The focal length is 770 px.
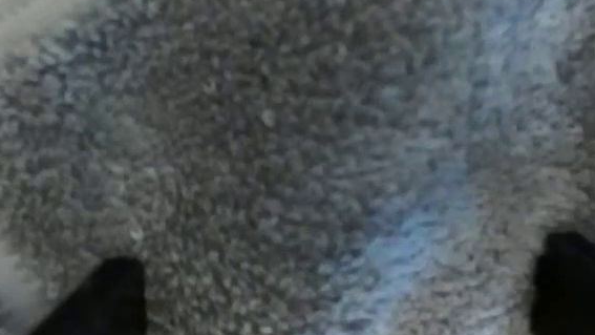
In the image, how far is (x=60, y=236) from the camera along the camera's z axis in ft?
0.47

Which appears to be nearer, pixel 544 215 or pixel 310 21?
pixel 310 21

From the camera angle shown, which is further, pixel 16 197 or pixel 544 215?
pixel 544 215

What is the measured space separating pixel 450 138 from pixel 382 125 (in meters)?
0.01

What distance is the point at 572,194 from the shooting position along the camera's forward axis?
16.5 centimetres

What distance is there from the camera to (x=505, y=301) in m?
0.17

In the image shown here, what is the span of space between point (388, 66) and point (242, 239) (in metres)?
0.04

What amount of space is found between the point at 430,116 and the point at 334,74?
0.02 m

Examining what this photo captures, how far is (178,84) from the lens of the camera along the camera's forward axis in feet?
0.46

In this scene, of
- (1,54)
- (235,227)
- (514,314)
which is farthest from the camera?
(514,314)

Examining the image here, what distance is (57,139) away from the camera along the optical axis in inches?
5.38

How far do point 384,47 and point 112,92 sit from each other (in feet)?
0.16

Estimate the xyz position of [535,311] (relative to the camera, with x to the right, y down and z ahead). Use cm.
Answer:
(4.9, 3.0, 16.7)

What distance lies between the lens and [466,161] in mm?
157

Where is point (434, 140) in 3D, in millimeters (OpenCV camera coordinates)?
(26, -5, 153)

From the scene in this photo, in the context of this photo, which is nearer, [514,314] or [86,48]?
[86,48]

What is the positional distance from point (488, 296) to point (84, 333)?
0.294 feet

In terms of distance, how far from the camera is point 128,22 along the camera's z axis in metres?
0.13

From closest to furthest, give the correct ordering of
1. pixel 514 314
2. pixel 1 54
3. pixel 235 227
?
pixel 1 54 → pixel 235 227 → pixel 514 314

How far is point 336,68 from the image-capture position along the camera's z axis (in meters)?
0.14

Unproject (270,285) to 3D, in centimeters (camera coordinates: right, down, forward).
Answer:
(-0.6, 2.3, 15.4)

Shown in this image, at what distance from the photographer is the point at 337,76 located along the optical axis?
5.64 inches
